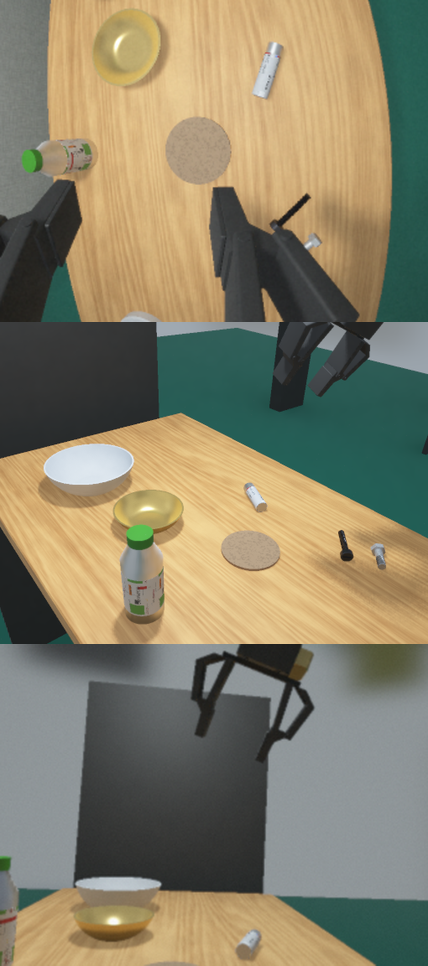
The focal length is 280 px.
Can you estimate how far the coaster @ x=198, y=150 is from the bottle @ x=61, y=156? ~18.5 cm
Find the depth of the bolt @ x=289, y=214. ~35.4 cm
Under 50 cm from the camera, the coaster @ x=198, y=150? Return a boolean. True
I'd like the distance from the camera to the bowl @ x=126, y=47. ~38.5 cm
